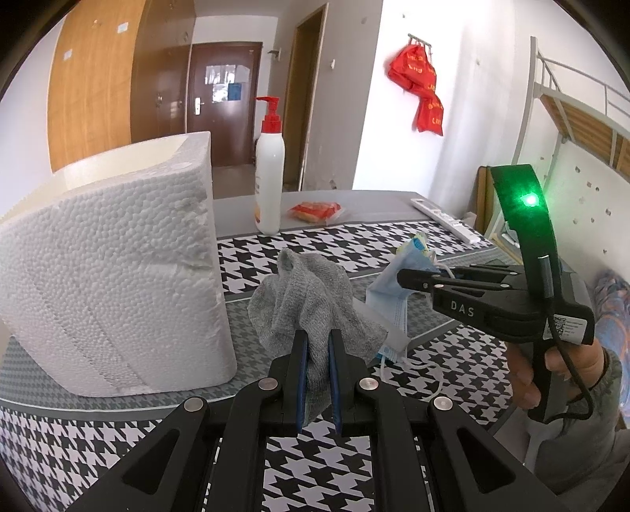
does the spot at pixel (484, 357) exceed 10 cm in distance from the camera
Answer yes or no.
Yes

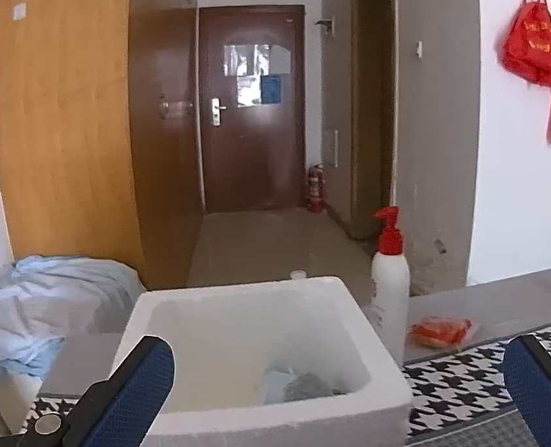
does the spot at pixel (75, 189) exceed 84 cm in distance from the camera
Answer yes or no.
Yes

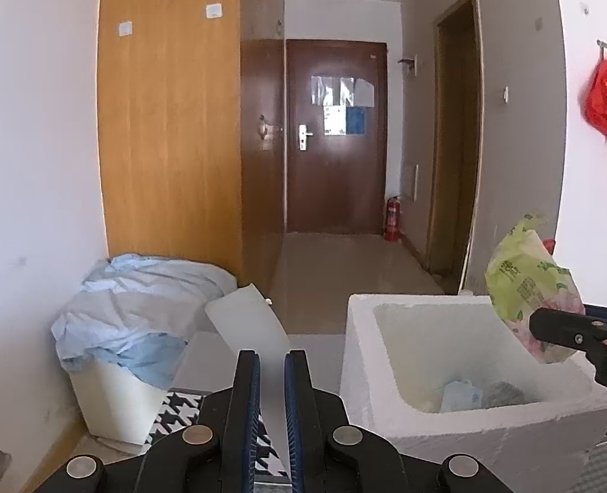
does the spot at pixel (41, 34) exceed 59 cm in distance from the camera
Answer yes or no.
Yes

